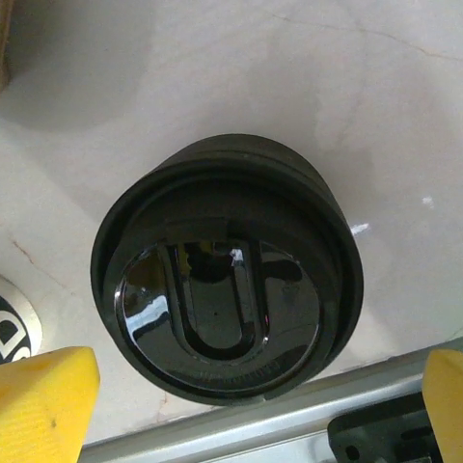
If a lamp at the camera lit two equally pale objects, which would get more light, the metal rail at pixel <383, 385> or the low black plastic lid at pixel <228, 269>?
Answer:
the low black plastic lid
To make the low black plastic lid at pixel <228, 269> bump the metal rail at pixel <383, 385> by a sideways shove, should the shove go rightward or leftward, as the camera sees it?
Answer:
rightward
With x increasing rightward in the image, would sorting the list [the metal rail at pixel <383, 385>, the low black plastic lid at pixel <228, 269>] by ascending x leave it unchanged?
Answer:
no
